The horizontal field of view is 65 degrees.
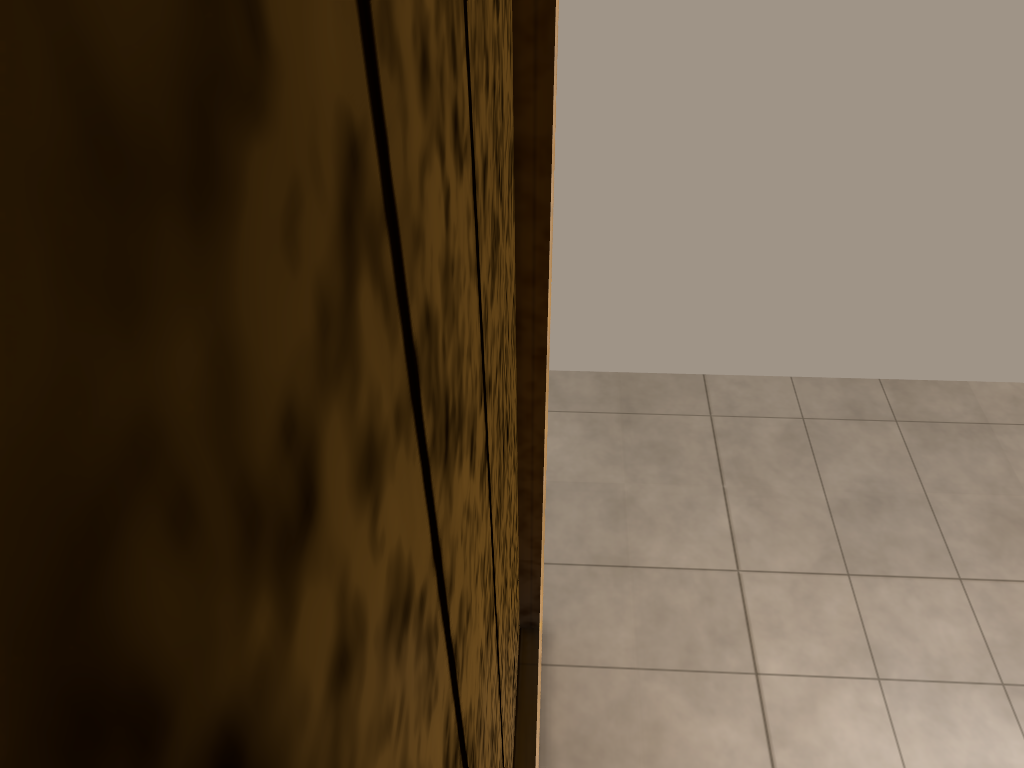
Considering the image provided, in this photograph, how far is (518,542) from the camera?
184.4 centimetres

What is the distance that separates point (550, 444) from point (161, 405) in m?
2.464

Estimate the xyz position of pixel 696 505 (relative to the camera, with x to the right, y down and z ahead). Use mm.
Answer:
(550, 362, 2392)

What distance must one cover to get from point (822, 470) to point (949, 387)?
25.41 inches

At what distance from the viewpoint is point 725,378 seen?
2786 millimetres

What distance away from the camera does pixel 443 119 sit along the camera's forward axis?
1.408 feet

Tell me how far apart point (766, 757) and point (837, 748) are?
171 millimetres

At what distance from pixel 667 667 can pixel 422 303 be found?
1.866 meters

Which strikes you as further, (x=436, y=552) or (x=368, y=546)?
(x=436, y=552)

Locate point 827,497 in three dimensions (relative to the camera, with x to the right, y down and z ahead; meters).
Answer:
(0.947, 0.341, 2.407)

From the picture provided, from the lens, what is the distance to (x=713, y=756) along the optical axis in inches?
73.50

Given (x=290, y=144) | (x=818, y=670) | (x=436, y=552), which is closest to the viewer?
(x=290, y=144)

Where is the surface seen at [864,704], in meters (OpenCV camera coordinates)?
(0.858, 0.780, 1.951)

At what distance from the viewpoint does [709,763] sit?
1856 millimetres

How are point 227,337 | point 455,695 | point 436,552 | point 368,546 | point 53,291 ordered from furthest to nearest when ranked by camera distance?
point 455,695, point 436,552, point 368,546, point 227,337, point 53,291

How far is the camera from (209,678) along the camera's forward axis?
0.477 ft

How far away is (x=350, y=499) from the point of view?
247 mm

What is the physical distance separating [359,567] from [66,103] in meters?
0.188

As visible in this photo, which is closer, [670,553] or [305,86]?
[305,86]

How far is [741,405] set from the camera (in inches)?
105.94

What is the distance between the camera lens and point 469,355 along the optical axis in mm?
602

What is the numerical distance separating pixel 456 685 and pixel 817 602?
183.7 cm

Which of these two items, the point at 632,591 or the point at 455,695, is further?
the point at 632,591
